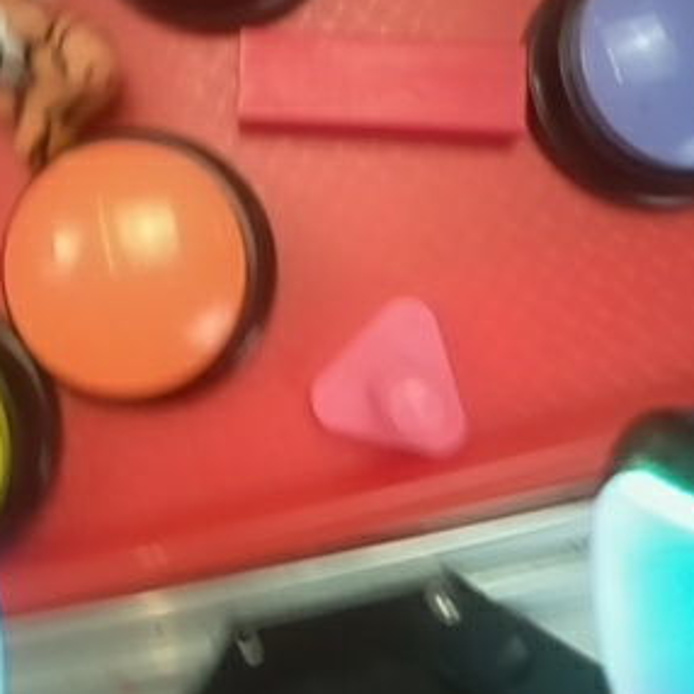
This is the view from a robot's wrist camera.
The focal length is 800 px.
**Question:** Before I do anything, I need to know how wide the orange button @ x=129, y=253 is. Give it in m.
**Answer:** 0.076 m.

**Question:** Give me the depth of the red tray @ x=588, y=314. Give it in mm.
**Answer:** 265 mm.

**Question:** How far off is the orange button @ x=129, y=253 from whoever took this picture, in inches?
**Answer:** 9.2 in.

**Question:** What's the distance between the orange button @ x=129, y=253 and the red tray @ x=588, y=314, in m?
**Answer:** 0.150 m.

